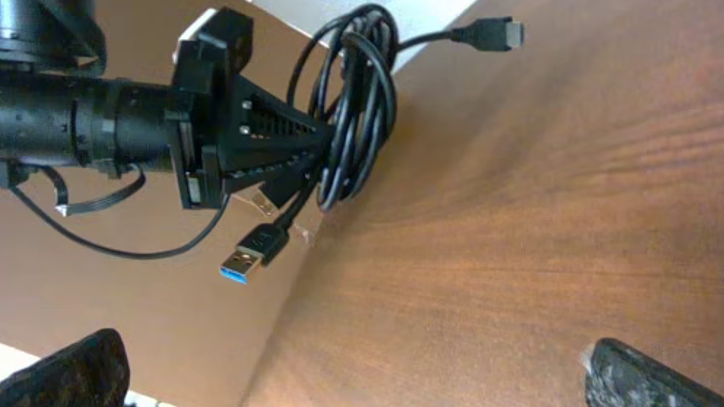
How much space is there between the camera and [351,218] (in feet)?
2.748

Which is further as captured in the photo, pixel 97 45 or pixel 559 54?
pixel 559 54

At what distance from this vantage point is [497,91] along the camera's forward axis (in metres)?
0.538

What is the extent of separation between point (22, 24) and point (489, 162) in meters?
0.390

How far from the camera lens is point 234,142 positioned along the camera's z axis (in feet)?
0.924

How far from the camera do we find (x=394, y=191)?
0.695 m

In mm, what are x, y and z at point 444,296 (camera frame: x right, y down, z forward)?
(76, 86, 441)

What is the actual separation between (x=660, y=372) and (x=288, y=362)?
29.84 inches

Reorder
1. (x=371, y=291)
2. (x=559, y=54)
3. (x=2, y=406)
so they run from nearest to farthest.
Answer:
(x=2, y=406), (x=559, y=54), (x=371, y=291)

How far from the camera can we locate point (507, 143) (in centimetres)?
46.3

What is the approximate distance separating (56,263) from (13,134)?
0.734m

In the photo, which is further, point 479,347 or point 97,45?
point 479,347

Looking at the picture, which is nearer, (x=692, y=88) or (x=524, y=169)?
(x=692, y=88)

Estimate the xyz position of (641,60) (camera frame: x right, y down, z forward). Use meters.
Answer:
(0.204, -0.104, 0.339)

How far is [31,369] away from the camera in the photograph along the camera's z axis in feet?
0.241

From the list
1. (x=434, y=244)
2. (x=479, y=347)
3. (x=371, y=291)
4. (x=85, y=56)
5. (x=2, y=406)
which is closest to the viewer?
(x=2, y=406)

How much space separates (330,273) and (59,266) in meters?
0.516

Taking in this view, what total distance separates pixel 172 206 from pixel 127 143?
28.47 inches

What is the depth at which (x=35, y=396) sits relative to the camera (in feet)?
0.227

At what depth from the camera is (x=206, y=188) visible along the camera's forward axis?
304 millimetres

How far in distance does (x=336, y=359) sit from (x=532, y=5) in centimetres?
49.9

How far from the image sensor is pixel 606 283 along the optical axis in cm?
28.1

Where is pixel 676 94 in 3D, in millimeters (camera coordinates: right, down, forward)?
(200, -70, 296)
